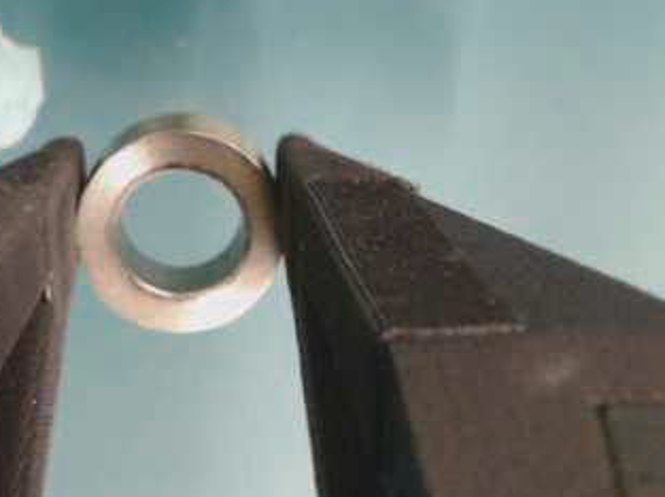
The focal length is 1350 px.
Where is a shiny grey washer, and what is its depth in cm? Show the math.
Location: (166, 296)
Opposite edges: (165, 115), (188, 330)
Apparent size = sqrt((188 - 165)**2 + (330 - 115)**2) = 216 px
True size ~ 2.5 cm
Distance = focal length * true size / apparent size = 1350 * 2.5 / 216 = 15.6 cm
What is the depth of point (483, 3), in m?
0.218
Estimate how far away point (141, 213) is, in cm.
22.0
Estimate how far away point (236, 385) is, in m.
0.225
